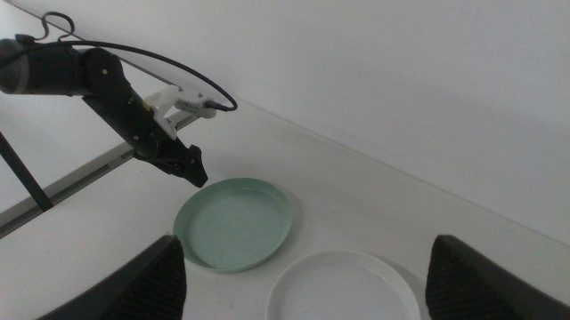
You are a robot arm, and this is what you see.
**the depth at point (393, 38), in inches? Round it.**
22 inches

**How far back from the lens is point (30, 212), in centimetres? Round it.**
70 centimetres

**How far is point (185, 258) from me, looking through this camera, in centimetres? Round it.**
58 centimetres

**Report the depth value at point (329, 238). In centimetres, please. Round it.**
60 centimetres

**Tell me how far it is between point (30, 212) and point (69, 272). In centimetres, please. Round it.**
18 centimetres

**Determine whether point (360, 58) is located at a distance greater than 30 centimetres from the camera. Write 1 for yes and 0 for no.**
1

